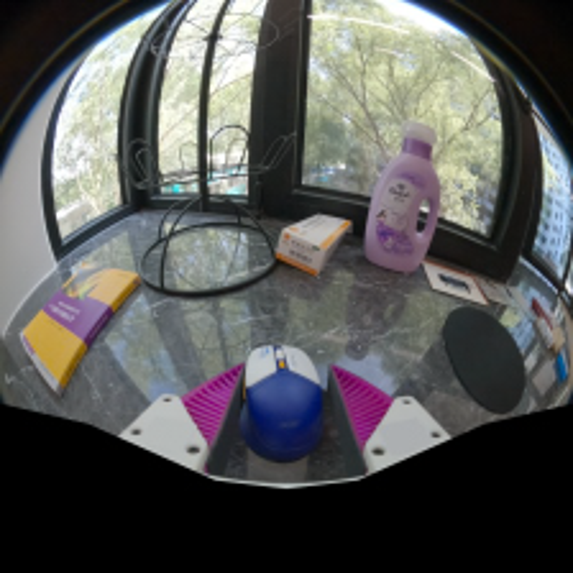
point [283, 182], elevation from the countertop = 10 cm.
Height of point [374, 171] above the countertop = 16 cm.
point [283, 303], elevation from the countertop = 0 cm.
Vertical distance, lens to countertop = 19 cm.
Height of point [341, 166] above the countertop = 15 cm.
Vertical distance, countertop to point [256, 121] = 24 cm.
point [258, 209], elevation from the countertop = 3 cm.
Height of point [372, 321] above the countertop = 0 cm.
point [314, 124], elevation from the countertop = 25 cm.
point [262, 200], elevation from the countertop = 5 cm.
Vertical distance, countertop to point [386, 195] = 13 cm.
